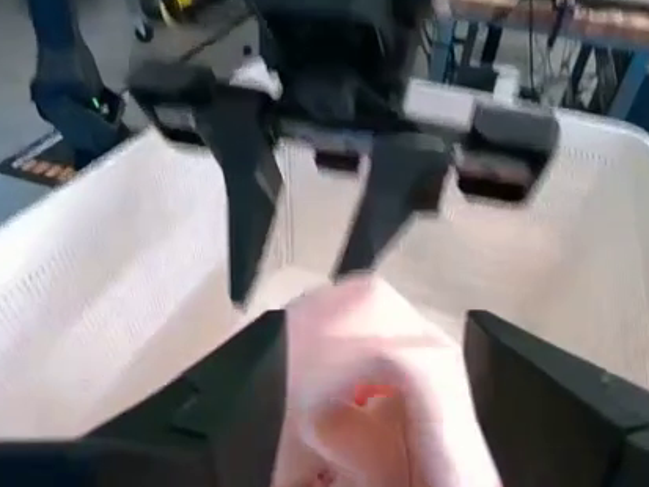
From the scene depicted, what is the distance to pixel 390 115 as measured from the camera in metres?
0.210

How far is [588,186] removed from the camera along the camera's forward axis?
37.0 centimetres

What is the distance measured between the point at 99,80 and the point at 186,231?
306 millimetres

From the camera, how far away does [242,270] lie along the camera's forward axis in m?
0.205

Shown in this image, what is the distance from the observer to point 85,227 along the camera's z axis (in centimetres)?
26.5

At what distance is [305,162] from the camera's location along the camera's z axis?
1.458 feet

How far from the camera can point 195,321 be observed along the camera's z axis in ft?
1.262

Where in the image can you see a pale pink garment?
(377,395)

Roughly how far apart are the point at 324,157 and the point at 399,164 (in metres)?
0.046

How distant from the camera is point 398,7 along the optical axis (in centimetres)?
17.7

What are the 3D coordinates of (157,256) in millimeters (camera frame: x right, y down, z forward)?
(-106, 9, 326)

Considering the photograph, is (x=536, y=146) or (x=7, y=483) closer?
(x=7, y=483)

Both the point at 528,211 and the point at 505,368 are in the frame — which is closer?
the point at 505,368

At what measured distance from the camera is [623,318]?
27.7 centimetres

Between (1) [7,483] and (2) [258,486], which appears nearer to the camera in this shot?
(1) [7,483]

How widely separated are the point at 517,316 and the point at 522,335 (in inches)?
14.93

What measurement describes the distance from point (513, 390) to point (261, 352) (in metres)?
0.042

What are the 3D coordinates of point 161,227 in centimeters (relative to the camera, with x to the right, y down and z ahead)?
(-10.3, -1.0, 32.2)
